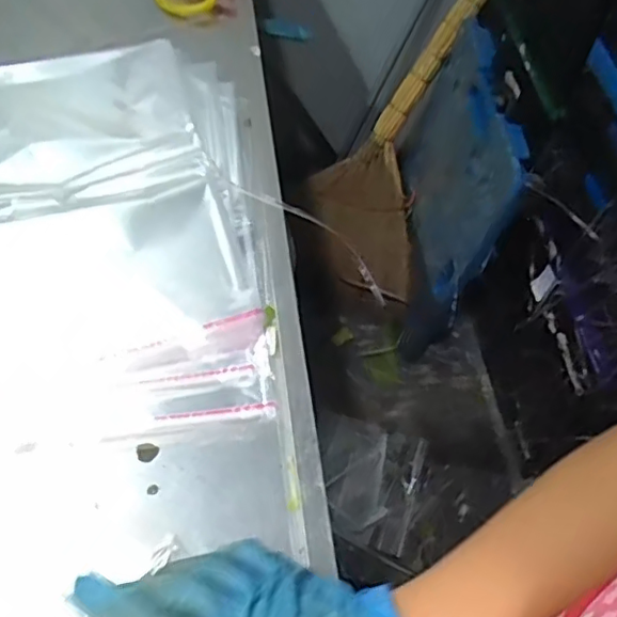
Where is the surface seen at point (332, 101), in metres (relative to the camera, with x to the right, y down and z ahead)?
(0.050, -0.434, 1.367)

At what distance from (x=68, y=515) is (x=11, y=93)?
17.52 inches

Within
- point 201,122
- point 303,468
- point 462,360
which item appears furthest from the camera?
point 462,360

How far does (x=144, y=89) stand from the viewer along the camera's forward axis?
0.670 meters

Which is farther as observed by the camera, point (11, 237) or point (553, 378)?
point (553, 378)

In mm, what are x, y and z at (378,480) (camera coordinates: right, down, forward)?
(140, 344, 1269)

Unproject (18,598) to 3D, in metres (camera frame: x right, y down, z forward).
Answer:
(-0.197, 0.197, 0.424)

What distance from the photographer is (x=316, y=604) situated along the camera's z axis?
32.2 centimetres

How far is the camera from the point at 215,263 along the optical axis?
55.6 centimetres

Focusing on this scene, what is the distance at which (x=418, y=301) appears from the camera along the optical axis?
1411 millimetres

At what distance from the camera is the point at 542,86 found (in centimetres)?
105.8

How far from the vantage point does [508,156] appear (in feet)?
3.098

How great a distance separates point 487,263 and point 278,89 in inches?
24.48

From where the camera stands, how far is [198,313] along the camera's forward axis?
0.527m

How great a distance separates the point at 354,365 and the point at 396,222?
317 mm

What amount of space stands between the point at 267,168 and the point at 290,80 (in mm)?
808

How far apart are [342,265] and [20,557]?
105.3 centimetres

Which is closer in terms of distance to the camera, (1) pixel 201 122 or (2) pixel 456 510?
(1) pixel 201 122

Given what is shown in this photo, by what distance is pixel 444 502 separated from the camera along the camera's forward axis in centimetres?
124.4

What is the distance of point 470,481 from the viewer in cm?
127.4

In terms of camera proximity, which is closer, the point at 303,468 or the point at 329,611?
the point at 329,611

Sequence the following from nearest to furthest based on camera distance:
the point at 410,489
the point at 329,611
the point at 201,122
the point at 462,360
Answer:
the point at 329,611 → the point at 201,122 → the point at 410,489 → the point at 462,360

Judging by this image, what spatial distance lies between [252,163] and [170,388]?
239 mm
